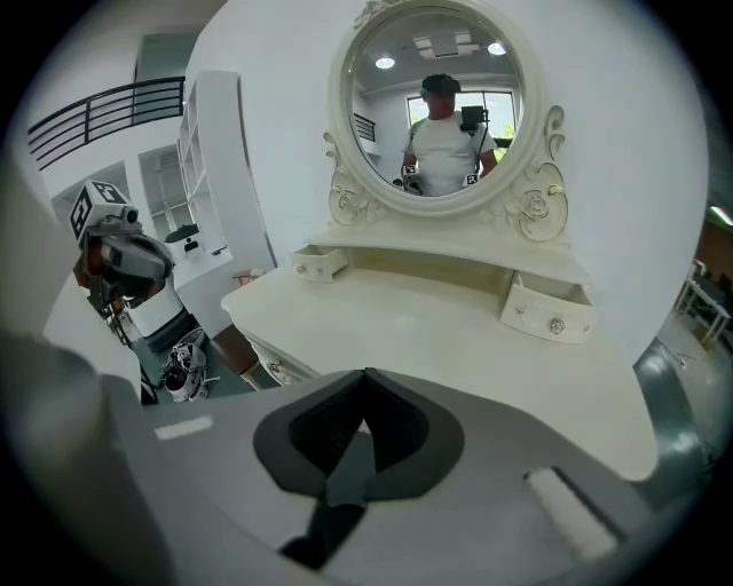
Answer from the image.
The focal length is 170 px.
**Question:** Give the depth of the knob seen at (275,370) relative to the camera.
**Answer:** Around 34.3 centimeters.

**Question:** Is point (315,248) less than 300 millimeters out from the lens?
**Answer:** No

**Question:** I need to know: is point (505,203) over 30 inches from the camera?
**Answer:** No

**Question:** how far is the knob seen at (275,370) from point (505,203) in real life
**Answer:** 64.3 centimeters or so.

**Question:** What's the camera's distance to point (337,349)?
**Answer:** Roughly 26.3 centimeters.

